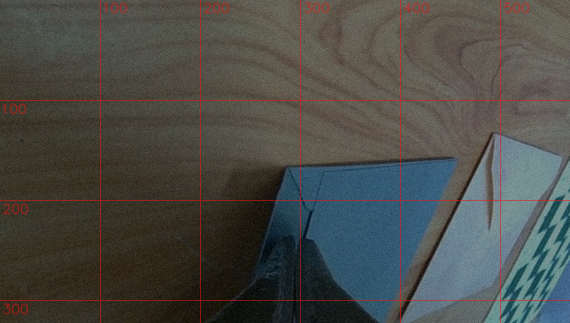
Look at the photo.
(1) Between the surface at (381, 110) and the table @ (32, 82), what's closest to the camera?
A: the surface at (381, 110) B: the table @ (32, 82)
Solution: B
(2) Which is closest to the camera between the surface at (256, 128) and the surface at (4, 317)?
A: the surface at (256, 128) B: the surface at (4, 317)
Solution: B
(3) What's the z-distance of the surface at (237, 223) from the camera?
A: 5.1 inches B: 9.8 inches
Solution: A
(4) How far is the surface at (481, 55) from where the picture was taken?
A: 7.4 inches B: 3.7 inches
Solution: A
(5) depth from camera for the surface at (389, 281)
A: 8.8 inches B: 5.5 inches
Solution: A
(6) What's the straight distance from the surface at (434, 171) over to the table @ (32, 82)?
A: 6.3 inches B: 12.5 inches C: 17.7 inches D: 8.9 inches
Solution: A
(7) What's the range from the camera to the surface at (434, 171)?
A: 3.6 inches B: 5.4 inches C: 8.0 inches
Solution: C
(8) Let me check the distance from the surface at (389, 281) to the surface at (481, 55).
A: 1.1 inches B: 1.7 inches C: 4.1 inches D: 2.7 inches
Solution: C
